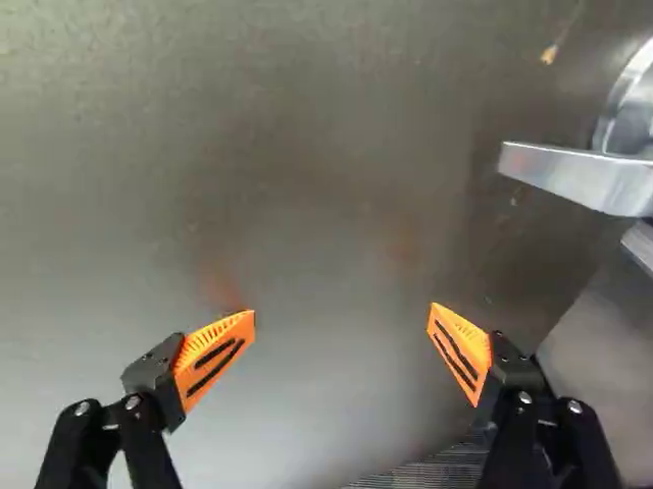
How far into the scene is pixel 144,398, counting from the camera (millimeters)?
99 mm
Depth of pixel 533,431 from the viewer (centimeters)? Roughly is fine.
9 cm
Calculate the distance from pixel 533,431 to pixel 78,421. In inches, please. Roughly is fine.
7 in
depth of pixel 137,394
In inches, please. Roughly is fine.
4 in
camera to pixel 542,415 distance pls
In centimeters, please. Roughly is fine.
10 cm
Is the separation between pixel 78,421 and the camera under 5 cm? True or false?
False
